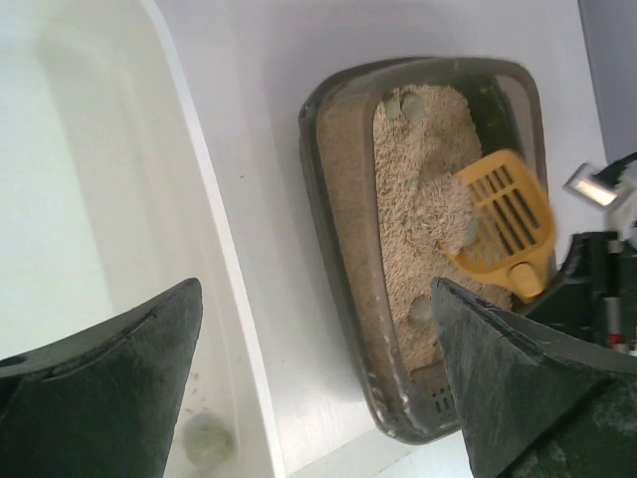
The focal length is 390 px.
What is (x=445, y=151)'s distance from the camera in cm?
44.0

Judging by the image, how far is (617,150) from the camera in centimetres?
67.4

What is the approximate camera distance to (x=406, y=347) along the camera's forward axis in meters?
0.408

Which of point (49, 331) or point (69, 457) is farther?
point (49, 331)

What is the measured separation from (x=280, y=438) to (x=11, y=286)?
255 millimetres

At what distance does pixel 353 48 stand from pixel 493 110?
170mm

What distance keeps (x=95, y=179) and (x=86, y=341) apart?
0.854 ft

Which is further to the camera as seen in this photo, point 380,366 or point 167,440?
point 380,366

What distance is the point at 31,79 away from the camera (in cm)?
28.9

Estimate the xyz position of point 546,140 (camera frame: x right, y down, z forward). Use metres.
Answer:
(0.324, -0.142, 0.551)

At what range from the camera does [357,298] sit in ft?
1.063

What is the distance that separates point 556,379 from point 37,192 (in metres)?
0.342

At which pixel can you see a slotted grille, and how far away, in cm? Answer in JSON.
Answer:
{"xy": [433, 398], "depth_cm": 35.2}

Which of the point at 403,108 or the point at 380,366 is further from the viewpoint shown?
the point at 403,108

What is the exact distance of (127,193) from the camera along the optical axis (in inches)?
12.37

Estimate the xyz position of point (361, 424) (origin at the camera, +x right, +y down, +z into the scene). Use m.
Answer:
(0.042, 0.192, 0.400)

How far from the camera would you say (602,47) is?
0.657 m

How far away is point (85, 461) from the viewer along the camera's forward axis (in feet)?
0.253
